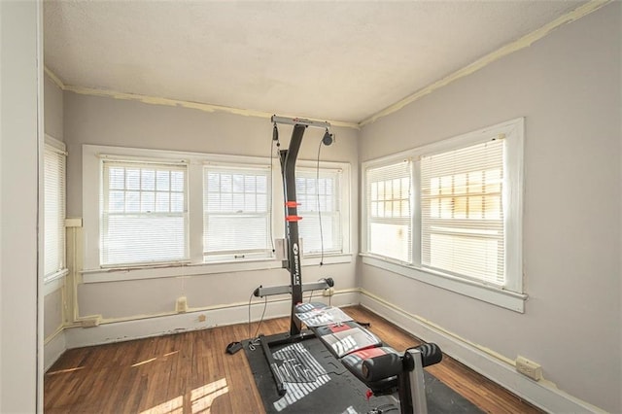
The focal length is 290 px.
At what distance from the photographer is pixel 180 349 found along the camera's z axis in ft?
9.11

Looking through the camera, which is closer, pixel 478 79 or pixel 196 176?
pixel 478 79

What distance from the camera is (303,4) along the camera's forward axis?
5.52 feet

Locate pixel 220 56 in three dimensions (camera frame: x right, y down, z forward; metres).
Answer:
(-0.72, -1.19, 2.25)

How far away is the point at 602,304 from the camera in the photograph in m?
1.65

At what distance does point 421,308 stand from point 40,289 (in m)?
2.94

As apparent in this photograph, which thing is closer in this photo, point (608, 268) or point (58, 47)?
point (608, 268)

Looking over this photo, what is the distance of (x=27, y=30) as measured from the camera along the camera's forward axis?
36.3 inches

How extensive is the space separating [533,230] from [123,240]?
3.67m

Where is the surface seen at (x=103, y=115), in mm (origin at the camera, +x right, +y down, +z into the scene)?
(-2112, -935, 2902)

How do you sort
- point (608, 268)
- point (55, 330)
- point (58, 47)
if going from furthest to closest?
point (55, 330), point (58, 47), point (608, 268)

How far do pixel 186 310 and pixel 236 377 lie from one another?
1.20 m

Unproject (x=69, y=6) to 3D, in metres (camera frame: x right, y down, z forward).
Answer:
(-1.44, -1.19, 1.69)

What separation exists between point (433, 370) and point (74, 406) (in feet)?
8.80

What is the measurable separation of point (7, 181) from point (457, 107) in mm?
2890

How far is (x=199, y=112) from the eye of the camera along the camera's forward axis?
325 cm

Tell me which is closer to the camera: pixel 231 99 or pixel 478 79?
pixel 478 79

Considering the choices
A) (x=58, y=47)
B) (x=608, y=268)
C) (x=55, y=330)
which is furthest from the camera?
(x=55, y=330)

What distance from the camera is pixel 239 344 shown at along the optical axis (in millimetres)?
2814

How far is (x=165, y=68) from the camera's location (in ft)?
8.02

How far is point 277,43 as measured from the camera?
81.4 inches

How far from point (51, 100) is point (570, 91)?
401 centimetres

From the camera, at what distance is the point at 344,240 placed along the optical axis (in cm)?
396
